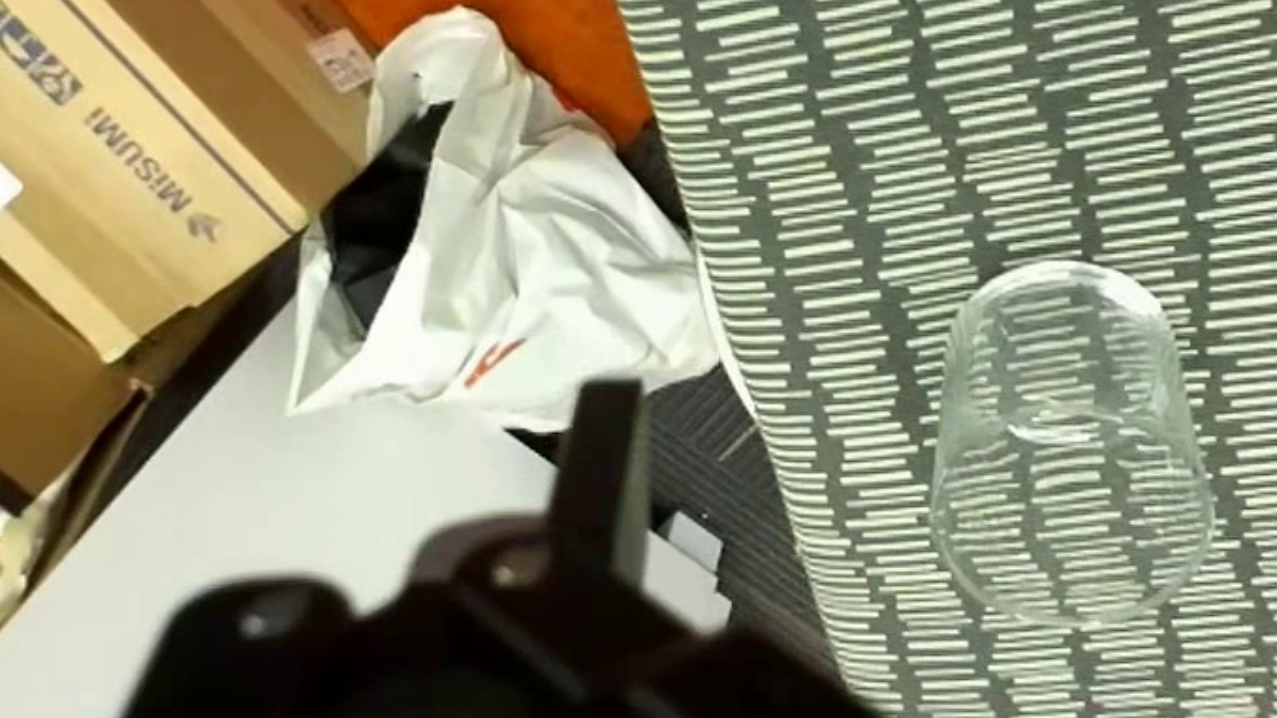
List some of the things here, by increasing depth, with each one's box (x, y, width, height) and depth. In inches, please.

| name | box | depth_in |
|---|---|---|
| clear glass cup | [931, 261, 282, 367] | 19.7 |
| white plastic bag | [292, 9, 426, 423] | 38.0 |

